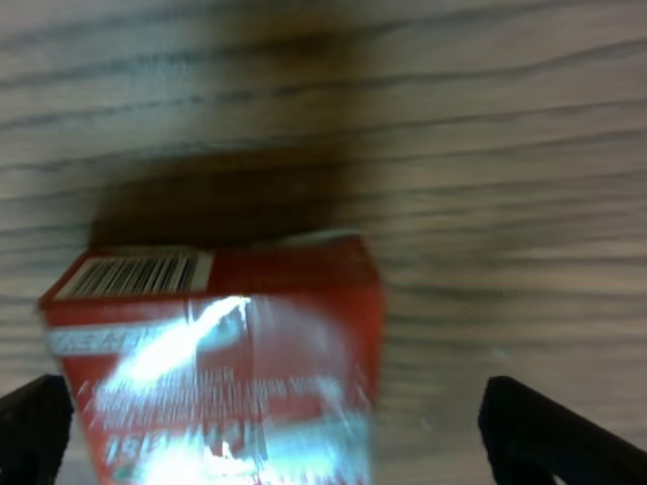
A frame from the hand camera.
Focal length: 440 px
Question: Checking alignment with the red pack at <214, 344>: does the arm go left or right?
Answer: From what I can see, left.

